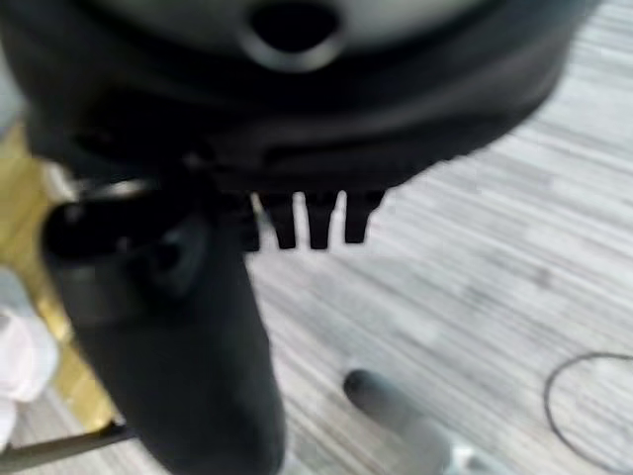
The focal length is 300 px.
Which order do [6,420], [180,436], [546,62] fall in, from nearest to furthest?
1. [546,62]
2. [180,436]
3. [6,420]

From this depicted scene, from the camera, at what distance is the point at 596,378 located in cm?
43.7

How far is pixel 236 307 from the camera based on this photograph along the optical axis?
0.081 meters

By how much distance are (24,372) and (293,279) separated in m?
0.408

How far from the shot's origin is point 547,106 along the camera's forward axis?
58.4cm

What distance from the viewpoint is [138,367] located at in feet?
0.228

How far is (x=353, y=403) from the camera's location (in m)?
0.492

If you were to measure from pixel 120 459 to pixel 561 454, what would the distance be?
29.80 inches

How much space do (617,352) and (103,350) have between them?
639 mm

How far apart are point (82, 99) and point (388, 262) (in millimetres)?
550

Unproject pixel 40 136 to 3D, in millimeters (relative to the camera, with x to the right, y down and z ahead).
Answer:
(-52, -21, 56)

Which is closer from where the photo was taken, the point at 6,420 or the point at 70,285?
the point at 70,285

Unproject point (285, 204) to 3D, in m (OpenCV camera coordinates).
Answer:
(-0.010, -0.014, 0.098)

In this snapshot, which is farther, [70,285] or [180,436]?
[180,436]

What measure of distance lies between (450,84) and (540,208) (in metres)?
0.611

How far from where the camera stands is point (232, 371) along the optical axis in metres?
0.082

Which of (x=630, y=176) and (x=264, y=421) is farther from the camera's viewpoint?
(x=630, y=176)

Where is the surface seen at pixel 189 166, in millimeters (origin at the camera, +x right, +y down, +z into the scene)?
(-26, -16, 62)

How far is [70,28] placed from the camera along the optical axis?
40 mm

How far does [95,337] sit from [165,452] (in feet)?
0.138

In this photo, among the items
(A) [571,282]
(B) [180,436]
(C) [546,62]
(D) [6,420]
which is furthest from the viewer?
(A) [571,282]

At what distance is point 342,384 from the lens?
1.701 feet

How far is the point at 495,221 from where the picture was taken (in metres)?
0.542
